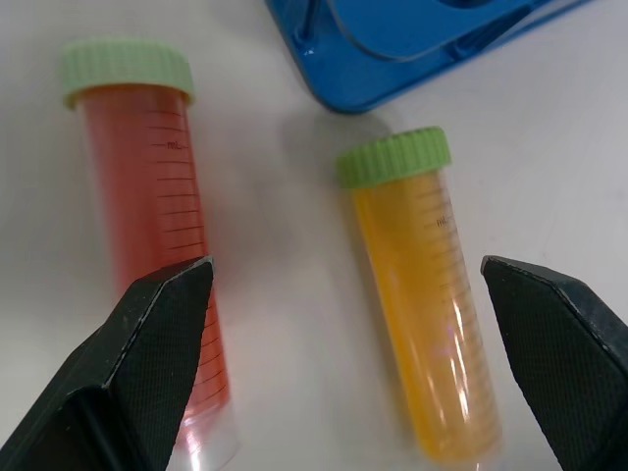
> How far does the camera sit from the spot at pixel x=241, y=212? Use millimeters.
Maybe 128 mm.
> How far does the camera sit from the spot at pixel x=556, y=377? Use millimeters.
Maybe 71 mm.
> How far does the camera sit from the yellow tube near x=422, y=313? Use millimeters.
Maybe 122 mm.
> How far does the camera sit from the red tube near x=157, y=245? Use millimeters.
Maybe 104 mm.
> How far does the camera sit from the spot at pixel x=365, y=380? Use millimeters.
Maybe 136 mm.
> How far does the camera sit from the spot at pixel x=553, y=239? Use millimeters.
Maybe 146 mm.
